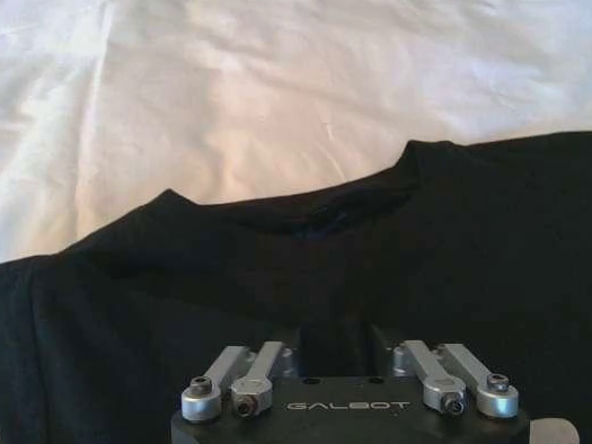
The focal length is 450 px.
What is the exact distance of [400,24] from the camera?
43.5 centimetres

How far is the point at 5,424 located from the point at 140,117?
0.239m

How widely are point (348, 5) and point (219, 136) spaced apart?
24.4 cm

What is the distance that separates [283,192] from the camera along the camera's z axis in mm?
303

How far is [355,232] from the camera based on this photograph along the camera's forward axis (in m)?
0.263

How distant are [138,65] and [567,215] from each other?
1.232 feet

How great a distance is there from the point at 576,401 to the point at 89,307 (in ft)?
0.725

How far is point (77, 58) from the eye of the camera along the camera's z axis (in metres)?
0.452

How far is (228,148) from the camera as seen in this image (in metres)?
0.335

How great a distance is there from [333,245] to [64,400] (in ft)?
0.496

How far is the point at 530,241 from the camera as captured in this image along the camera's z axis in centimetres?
24.6

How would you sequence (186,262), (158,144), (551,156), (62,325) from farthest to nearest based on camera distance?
(158,144) > (551,156) > (186,262) > (62,325)

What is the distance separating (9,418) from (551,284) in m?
0.261

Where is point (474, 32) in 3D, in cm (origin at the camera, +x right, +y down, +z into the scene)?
(16.6, -17.7, 41.3)

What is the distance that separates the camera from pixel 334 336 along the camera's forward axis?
22.2 centimetres

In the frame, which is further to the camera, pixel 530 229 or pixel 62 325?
pixel 530 229

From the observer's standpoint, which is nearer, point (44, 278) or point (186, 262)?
point (44, 278)

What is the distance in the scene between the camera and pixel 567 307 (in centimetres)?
21.5

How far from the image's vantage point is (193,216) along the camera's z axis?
26.3cm

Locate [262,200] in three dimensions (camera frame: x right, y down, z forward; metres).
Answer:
(-0.022, -0.014, 0.289)

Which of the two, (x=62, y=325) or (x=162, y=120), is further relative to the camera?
(x=162, y=120)

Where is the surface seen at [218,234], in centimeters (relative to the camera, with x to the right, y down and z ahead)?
(-4.5, 0.8, 25.9)

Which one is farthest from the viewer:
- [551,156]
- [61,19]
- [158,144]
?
[61,19]
